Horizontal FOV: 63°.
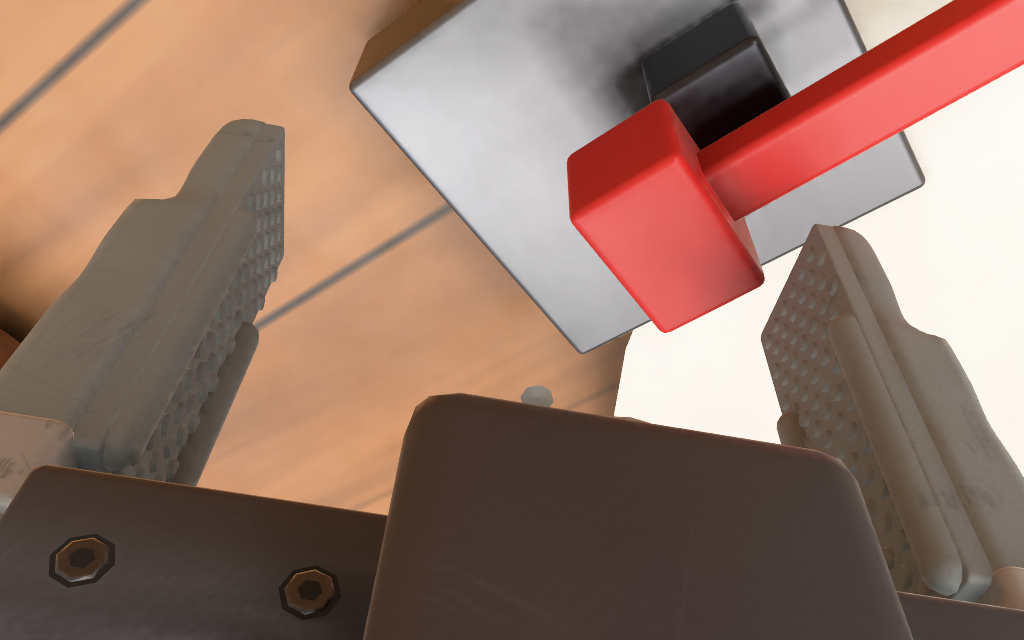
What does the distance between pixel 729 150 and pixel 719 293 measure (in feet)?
0.091

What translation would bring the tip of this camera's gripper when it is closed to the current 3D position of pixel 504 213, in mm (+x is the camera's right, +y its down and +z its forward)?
(-7, -12, 54)

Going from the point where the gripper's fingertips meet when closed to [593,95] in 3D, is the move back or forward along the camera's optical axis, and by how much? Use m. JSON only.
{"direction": "forward", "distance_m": 0.033}

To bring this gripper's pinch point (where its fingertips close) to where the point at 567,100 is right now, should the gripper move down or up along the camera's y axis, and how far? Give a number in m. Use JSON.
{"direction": "up", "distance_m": 0.035}

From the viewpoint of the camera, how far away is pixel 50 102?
22.5 cm

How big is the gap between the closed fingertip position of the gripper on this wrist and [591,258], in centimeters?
6.4

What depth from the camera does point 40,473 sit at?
2.80 inches

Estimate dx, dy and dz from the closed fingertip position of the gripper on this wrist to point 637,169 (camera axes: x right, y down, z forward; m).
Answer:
(0.017, -0.012, -0.005)

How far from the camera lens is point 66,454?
3.38 inches

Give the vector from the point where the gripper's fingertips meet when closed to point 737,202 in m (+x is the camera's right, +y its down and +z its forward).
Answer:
(0.038, -0.008, 0.005)

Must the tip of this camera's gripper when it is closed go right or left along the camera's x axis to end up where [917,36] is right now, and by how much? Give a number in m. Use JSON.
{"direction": "right", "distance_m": 0.065}

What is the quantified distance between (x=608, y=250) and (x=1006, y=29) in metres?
0.076

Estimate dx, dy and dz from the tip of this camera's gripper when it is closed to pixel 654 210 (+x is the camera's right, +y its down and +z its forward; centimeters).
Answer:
(2.1, -0.5, -0.3)

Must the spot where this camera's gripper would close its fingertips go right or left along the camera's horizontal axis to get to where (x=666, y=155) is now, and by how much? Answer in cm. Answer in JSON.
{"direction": "right", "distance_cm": 2.2}

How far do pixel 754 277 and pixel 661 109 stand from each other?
0.037 m

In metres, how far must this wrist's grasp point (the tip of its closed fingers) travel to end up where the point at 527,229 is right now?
0.057

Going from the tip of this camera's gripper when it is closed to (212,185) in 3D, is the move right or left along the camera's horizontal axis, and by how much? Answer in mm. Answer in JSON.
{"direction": "left", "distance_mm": 50}

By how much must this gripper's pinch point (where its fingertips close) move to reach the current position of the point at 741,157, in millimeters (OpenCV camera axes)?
(37, -15, -1)

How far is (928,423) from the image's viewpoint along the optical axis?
113 millimetres

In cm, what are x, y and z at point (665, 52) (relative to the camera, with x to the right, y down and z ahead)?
(3.3, -5.7, 17.9)
